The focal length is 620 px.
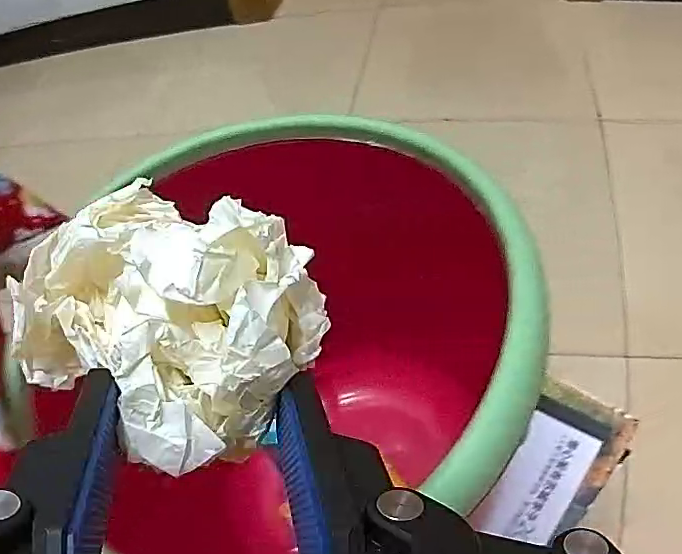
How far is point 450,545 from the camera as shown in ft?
0.25

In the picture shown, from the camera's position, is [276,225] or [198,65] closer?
[276,225]

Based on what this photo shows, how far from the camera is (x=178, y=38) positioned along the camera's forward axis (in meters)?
1.61

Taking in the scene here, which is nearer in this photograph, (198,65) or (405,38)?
(405,38)

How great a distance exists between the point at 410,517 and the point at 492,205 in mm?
179

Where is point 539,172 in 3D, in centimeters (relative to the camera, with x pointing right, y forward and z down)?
(34.4, 101.0, -16.9)

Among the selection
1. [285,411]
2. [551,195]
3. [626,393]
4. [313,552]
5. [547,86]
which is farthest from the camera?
[547,86]

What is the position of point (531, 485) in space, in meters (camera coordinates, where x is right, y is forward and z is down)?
(0.141, 0.412, 0.147)

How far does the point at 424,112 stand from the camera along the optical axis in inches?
46.07

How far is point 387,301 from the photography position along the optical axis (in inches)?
15.85

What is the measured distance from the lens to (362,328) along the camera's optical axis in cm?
43.1

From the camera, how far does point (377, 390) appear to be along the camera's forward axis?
0.46 metres

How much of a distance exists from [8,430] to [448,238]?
0.719 feet

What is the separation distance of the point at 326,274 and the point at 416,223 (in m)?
0.09

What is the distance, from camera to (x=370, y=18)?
4.757 ft

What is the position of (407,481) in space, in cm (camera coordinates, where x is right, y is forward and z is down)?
(5.1, 41.7, 14.2)

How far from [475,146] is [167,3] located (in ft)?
3.34

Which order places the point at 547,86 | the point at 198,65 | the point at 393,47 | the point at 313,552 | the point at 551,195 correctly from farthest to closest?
the point at 198,65 → the point at 393,47 → the point at 547,86 → the point at 551,195 → the point at 313,552

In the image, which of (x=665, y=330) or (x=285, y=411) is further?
(x=665, y=330)

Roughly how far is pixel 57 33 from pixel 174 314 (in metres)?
1.96

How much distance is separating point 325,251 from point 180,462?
0.899ft

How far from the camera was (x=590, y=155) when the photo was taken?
1006 mm

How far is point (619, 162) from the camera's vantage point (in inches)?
38.64
